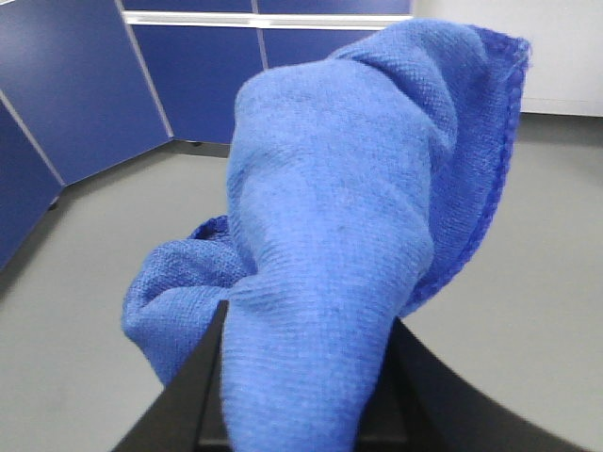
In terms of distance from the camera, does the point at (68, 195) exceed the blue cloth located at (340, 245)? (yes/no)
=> Yes.
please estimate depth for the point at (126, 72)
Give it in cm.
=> It's roughly 140.4 cm from the lens.
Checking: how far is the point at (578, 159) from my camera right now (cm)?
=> I'd estimate 148.7 cm.
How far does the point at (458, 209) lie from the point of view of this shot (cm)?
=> 16.0 cm or so.
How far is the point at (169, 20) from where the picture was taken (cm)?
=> About 127.6 cm from the camera.
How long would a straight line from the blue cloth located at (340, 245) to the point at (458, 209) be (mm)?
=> It comes to 79 mm.
